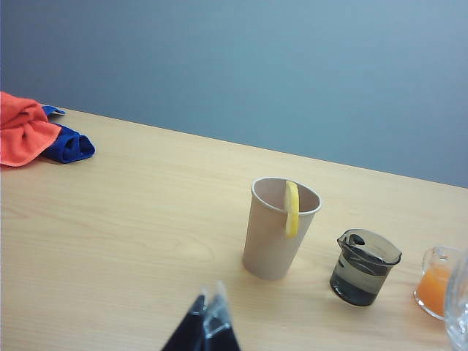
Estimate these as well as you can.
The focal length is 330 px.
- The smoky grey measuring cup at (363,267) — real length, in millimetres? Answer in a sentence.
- I make the smoky grey measuring cup at (363,267) about 80 millimeters.
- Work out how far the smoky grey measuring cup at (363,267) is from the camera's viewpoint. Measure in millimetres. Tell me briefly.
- Looks like 333 millimeters.
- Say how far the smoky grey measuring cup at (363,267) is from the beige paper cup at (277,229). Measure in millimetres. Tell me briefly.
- ~97 millimeters
